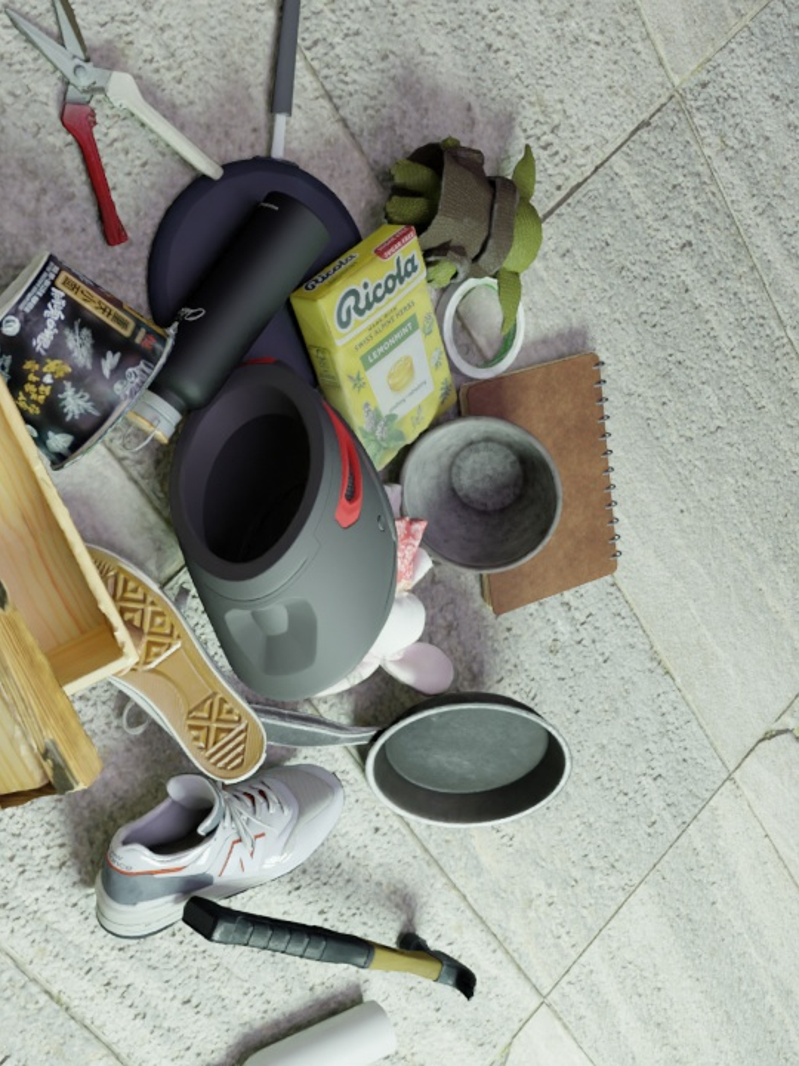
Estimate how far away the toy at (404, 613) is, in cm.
119.7
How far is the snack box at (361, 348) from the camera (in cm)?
114.5
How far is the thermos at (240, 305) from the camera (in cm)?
105.7
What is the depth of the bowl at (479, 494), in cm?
122.2
